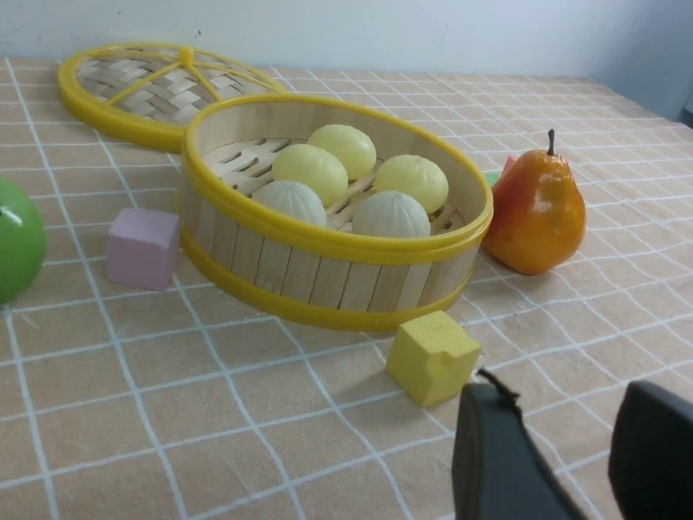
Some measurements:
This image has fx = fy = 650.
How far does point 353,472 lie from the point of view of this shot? approximately 30.8 centimeters
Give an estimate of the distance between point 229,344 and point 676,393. approximately 28.0 centimeters
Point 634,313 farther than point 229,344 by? approximately 13.0 centimeters
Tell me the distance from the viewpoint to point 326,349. approximately 37.9 centimeters
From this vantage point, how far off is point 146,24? approximately 68.8 centimeters
